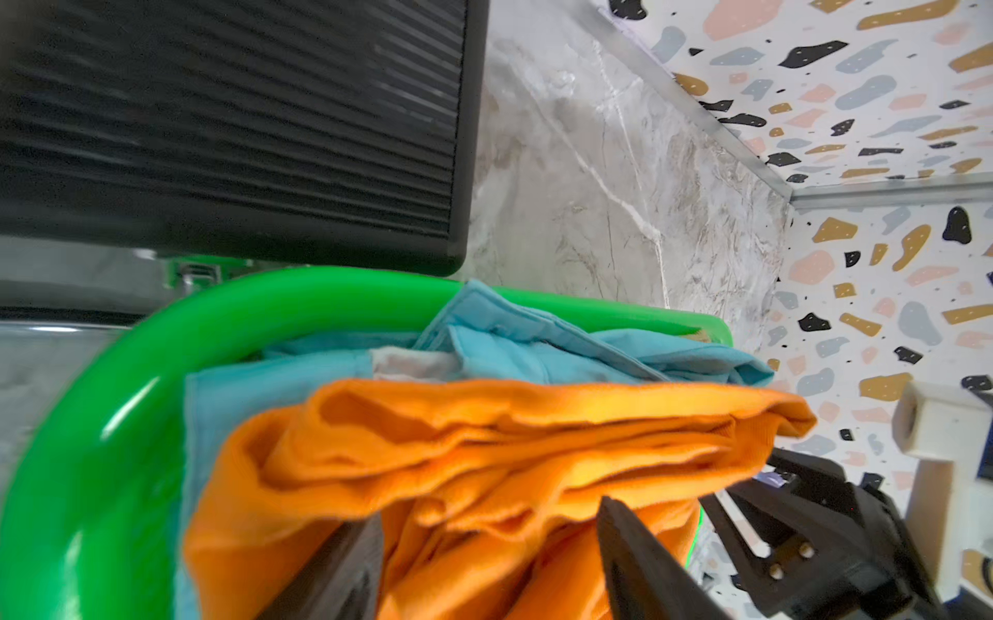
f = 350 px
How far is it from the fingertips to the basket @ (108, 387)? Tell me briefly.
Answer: Distance from the fingertips to the basket @ (108, 387): 9.1 cm.
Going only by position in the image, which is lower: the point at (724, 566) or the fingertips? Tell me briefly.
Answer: The point at (724, 566) is lower in the image.
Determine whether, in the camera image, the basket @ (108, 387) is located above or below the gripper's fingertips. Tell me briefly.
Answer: The basket @ (108, 387) appears above the gripper's fingertips in the camera image.
